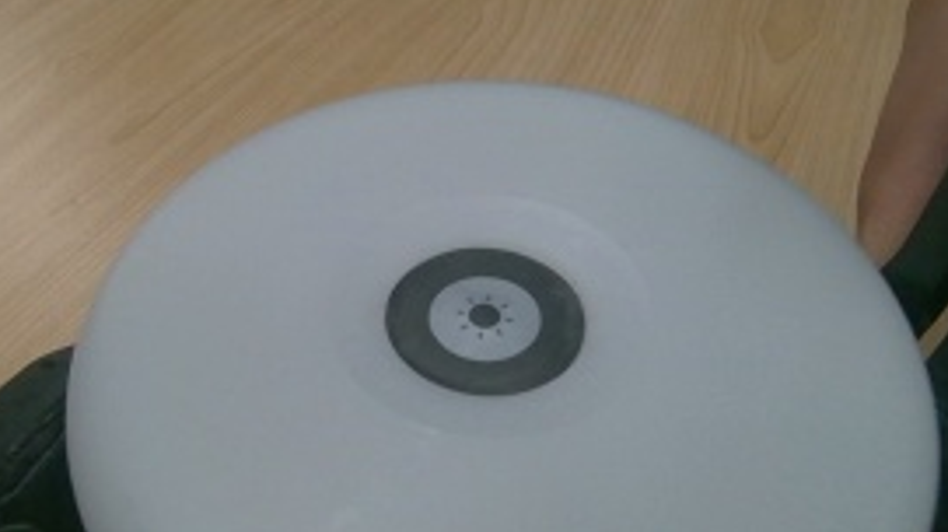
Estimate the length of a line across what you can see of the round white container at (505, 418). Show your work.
True size ≈ 7.1 cm
Edge pixels: (68, 416), (932, 416)
Size in pixels = 932 − 68 = 864 px
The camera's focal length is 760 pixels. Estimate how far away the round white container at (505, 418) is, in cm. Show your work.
Distance = focal length × true size ÷ size in pixels = 760 × 7.1 ÷ 864 = 6.2 cm
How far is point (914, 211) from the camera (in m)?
0.12
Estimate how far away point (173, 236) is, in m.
0.07
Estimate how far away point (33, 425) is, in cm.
7.0
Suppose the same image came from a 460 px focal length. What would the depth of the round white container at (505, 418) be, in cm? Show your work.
Distance = focal length × true size ÷ size in pixels = 460 × 7.1 ÷ 864 = 3.8 cm
